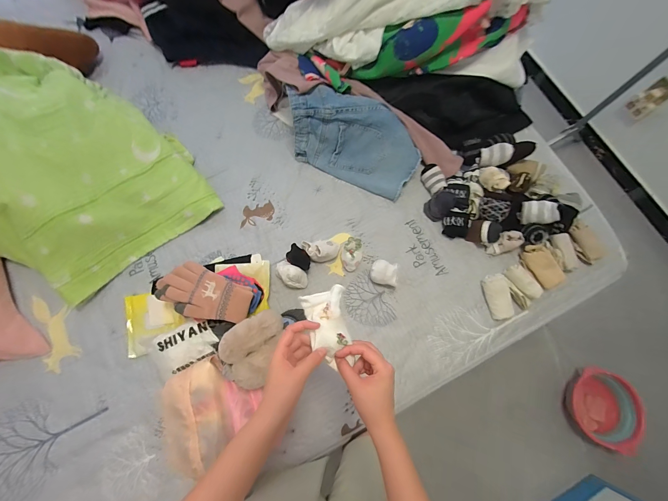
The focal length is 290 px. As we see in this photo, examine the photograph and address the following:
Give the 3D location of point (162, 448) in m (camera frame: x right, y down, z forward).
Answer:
(-0.373, 0.431, 0.634)

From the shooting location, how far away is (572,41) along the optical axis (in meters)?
1.47

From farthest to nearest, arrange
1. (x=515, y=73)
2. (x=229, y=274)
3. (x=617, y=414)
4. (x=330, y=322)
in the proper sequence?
(x=617, y=414), (x=515, y=73), (x=229, y=274), (x=330, y=322)

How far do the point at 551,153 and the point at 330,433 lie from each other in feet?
3.26

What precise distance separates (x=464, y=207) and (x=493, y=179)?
0.328ft

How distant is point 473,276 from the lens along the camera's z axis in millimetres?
774

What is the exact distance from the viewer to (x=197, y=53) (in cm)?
91.9

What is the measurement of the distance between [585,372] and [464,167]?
3.321ft

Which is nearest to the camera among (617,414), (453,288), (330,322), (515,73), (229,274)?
(330,322)

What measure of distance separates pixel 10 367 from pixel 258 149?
0.80 meters

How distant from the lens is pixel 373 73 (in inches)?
30.11

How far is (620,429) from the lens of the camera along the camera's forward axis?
1.11 meters

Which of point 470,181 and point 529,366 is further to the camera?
point 529,366

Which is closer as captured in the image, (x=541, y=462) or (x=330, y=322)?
(x=330, y=322)

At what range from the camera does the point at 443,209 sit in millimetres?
764

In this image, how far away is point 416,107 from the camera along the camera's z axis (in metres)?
0.83

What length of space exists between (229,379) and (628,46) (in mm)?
2122

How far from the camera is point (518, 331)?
0.74 metres

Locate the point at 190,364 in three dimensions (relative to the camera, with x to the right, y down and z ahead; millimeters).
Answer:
(-319, 254, 647)

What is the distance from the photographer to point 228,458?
319 millimetres

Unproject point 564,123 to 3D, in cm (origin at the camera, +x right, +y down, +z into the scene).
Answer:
(129.4, -71.2, 163.3)

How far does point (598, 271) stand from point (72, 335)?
136.7 centimetres

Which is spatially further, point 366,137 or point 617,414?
point 617,414
